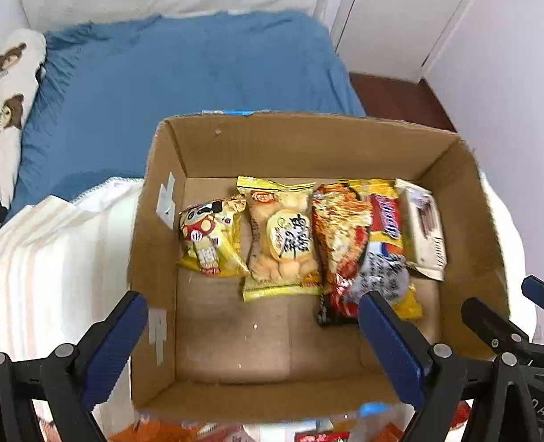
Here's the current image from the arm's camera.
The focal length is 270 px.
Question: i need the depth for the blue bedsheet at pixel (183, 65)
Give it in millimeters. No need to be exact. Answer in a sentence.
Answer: Along the camera's viewing axis, the blue bedsheet at pixel (183, 65) is 806 mm out.

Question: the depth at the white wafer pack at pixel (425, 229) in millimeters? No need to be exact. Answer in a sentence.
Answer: Measured from the camera, the white wafer pack at pixel (425, 229) is 274 mm away.

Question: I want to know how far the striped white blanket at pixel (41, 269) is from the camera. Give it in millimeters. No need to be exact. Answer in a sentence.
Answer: The depth at the striped white blanket at pixel (41, 269) is 217 mm.

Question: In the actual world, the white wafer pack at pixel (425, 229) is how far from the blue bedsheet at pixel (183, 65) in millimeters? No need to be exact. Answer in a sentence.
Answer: Measured in 3D, the distance from the white wafer pack at pixel (425, 229) to the blue bedsheet at pixel (183, 65) is 905 mm.

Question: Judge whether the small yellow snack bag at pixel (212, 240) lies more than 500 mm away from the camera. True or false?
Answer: False.

